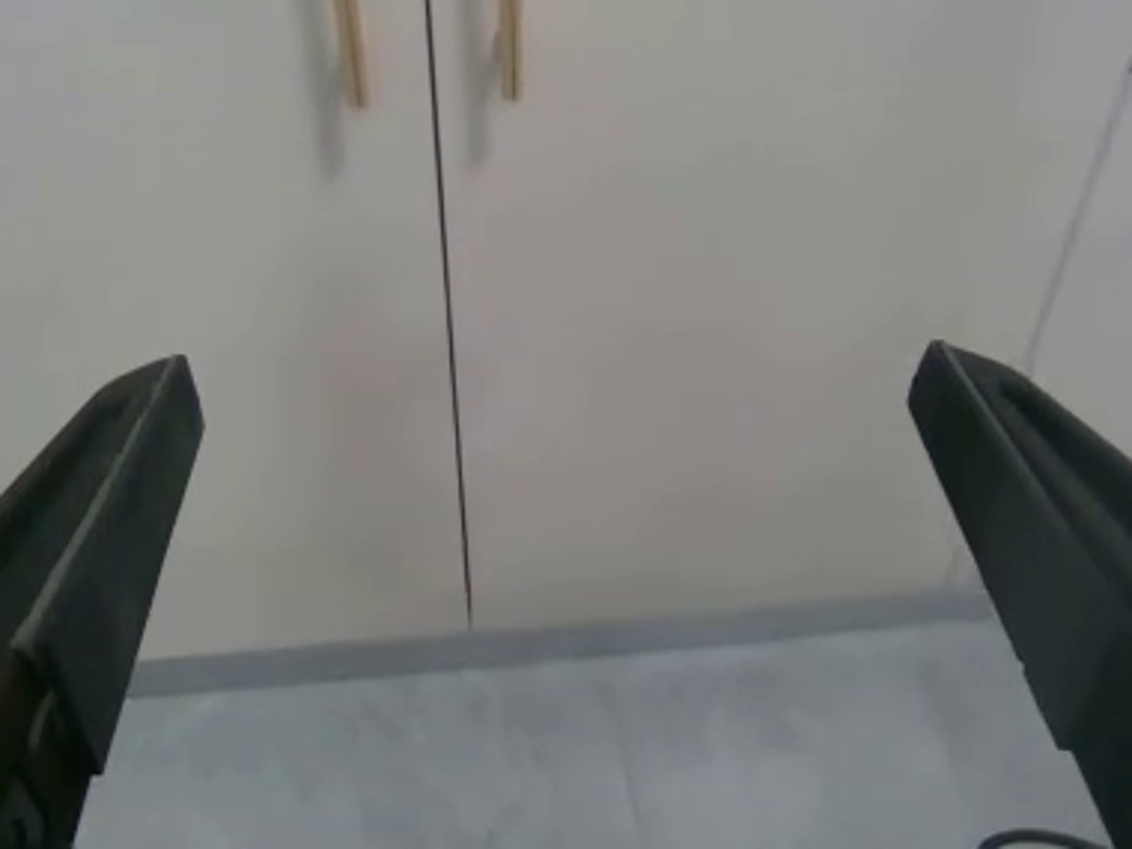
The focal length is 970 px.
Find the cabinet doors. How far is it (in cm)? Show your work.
Position in the image: (734, 233)
Edges: (454, 251), (1061, 251)
Size in the image = 1061 - 454 = 607 px
Real size ≈ 41.0 cm
Depth = focal length × real size / size in the image = 970 × 41.0 / 607 = 65.5 cm
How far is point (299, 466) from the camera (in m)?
0.69
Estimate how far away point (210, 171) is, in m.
0.55
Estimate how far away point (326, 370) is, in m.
0.64
